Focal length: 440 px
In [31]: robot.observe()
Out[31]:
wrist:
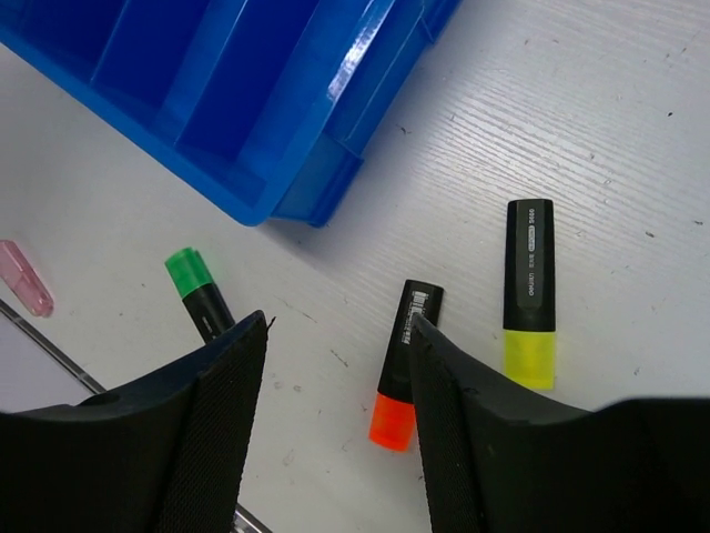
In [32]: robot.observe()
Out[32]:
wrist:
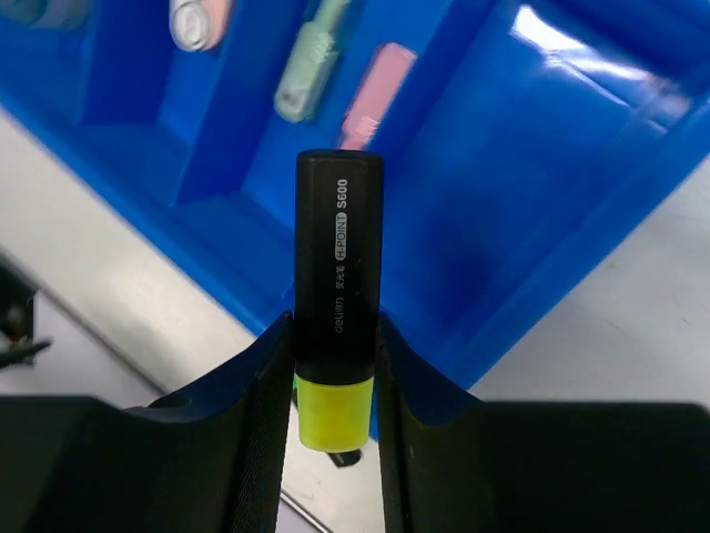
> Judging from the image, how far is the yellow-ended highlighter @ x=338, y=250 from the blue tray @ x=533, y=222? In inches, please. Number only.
5.2
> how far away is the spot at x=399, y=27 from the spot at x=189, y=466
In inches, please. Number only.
8.6
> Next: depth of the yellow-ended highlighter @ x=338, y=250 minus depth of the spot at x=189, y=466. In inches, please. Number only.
2.9
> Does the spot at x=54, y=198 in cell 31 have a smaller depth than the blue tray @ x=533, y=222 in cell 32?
No
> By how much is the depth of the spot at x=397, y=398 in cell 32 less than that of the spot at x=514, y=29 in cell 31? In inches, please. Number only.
6.6
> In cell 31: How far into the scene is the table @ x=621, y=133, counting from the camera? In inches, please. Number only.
9.1
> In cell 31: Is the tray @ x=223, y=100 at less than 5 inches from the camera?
No
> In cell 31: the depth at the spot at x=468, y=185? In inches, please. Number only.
10.2
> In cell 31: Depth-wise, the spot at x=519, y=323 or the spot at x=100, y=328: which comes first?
spot at x=519, y=323
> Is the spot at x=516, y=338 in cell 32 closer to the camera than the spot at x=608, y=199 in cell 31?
Yes
